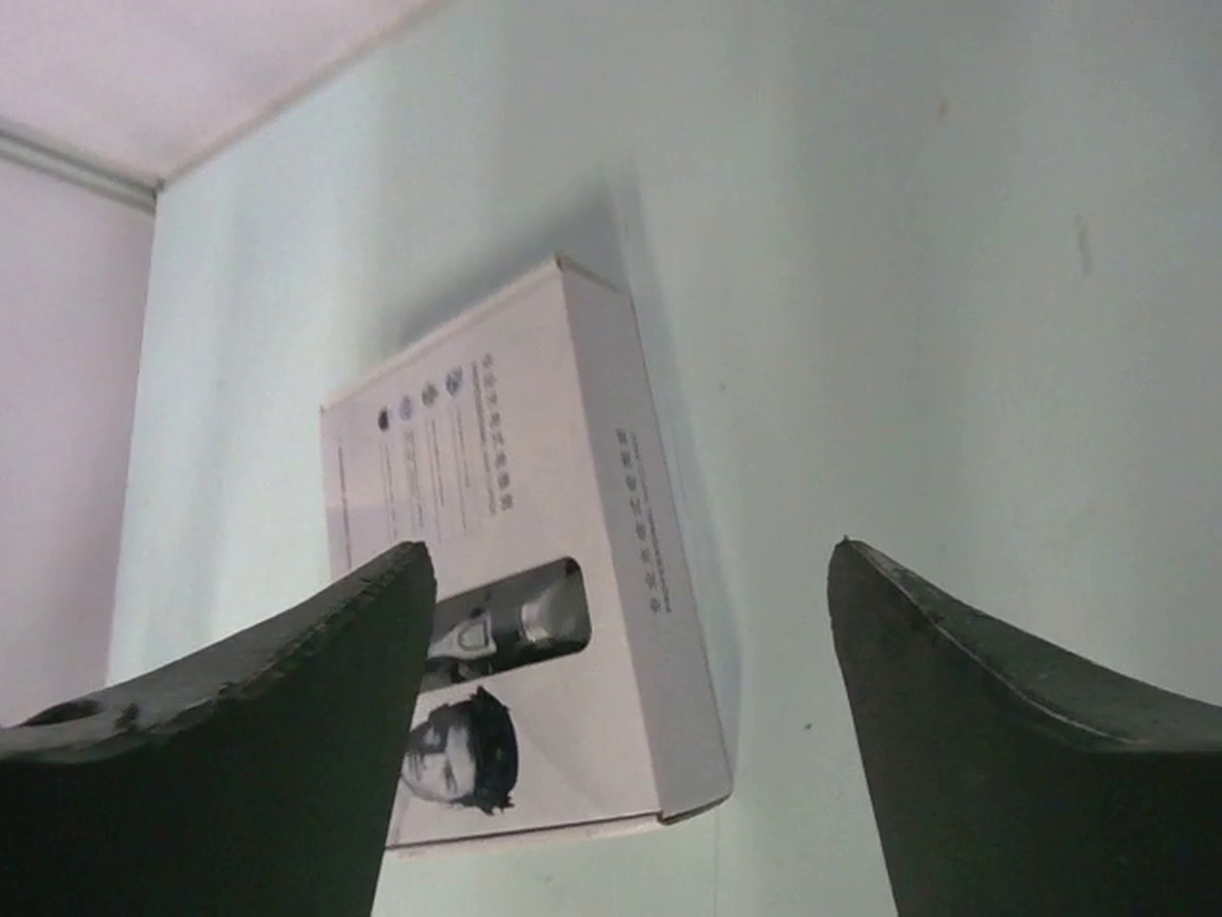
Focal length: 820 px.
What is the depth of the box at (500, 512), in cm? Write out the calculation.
Actual span: about 27.4 cm
Endpoints: (461, 316), (565, 834)
Span in pixels = sqrt((565 - 461)^2 + (834 - 316)^2) = 528 px
Distance from the camera = focal length * actual span / span in pixels = 820 * 27.4 / 528 = 42.6 cm
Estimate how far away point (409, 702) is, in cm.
13.3
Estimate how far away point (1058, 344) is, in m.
0.333
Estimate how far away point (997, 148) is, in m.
0.361
